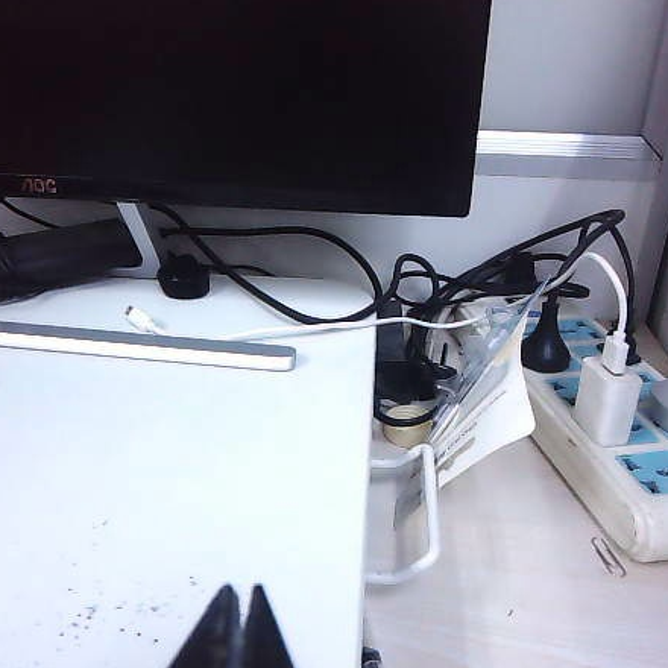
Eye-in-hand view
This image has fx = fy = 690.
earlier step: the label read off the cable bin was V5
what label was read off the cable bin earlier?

the label on the cable bin was V5.

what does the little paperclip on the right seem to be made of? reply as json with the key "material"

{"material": "metal"}

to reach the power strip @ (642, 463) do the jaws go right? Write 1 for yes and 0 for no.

1

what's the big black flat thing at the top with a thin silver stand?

a computer monitor

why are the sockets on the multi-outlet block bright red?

they aren't red, the socket panels are light blue.

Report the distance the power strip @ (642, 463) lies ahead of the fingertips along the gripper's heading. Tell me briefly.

Around 21.7 centimeters to go.

